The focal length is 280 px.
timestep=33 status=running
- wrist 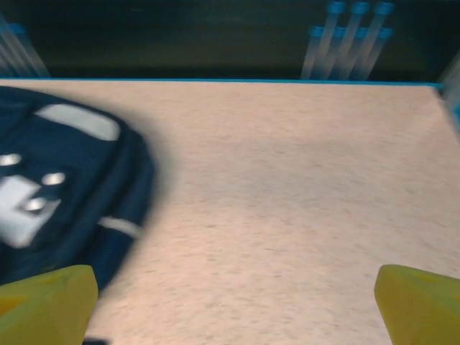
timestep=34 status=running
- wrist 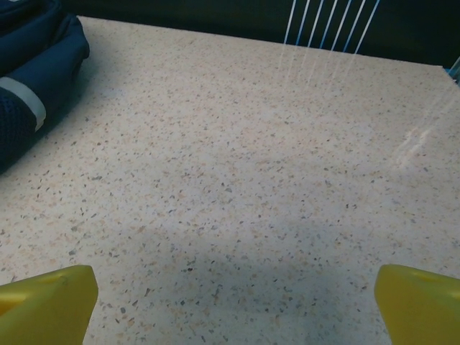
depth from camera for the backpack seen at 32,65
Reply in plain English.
In camera coordinates, the backpack seen at 32,65 has a depth of 20.8 cm.
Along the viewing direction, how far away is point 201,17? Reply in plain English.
Relative to the camera, point 201,17 sits at a depth of 41.9 cm.
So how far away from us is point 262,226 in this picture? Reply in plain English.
Point 262,226 sits 20.2 cm from the camera.
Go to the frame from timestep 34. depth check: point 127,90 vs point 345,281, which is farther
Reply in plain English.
Of point 127,90 and point 345,281, the one with the larger depth is point 127,90.
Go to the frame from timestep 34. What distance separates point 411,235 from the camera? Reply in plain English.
The range from the camera to point 411,235 is 21.1 cm.
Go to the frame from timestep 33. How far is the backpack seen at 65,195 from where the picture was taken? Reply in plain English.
The camera sees the backpack seen at 65,195 at a depth of 31.0 cm.
